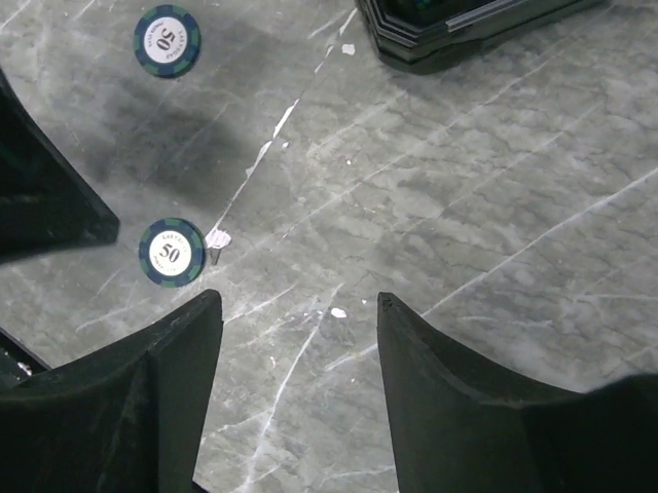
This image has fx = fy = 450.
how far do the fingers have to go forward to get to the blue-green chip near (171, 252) 0.080 m from the fingertips.
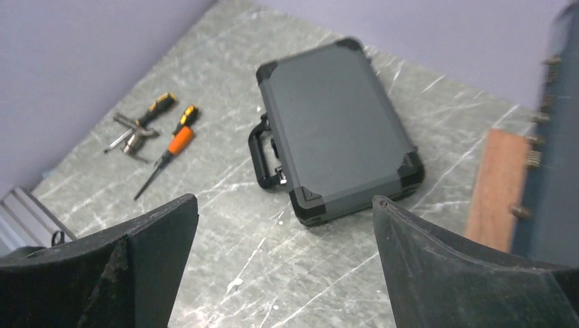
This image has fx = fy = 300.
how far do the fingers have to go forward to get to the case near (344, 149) 0.245 m from the fingertips.
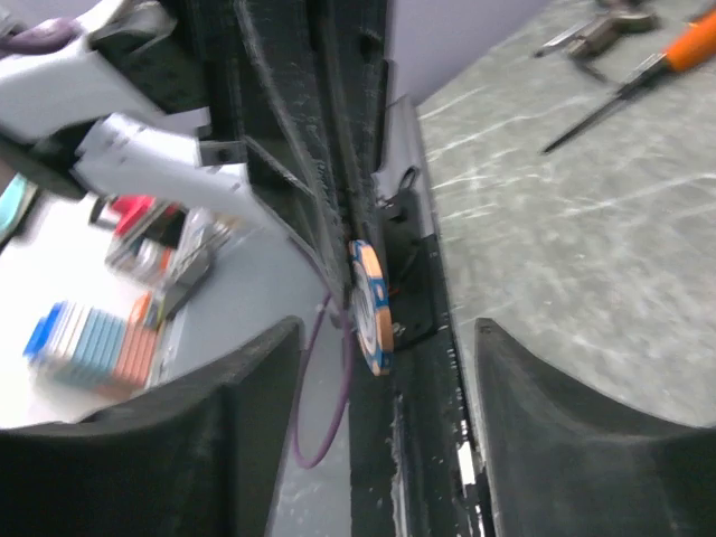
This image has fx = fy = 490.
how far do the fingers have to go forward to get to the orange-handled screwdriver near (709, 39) 0.296 m from the fingertips.
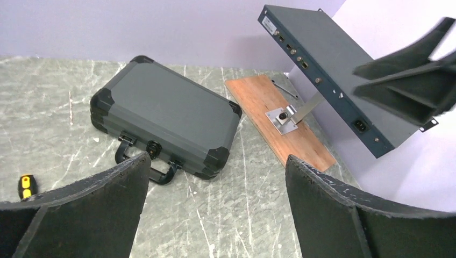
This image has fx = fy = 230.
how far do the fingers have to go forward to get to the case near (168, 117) 0.271 m from the fingertips.
